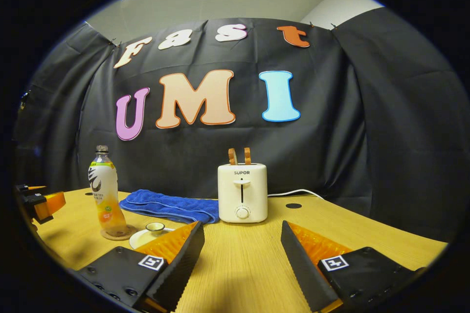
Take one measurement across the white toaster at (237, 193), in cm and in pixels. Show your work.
Actual size ≈ 13.0 cm
Opposite edges: (218, 193), (267, 193)
Apparent size = 267 - 218 = 49 px
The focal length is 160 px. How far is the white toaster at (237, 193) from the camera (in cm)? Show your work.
Distance from the camera = focal length · actual size / apparent size = 160 · 13.0 / 49 = 42.4 cm
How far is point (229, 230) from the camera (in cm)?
35.8
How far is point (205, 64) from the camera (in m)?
0.725
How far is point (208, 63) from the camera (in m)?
0.726
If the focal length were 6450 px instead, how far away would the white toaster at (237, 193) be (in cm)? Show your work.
Distance from the camera = focal length · actual size / apparent size = 6450 · 13.0 / 49 = 1711.2 cm
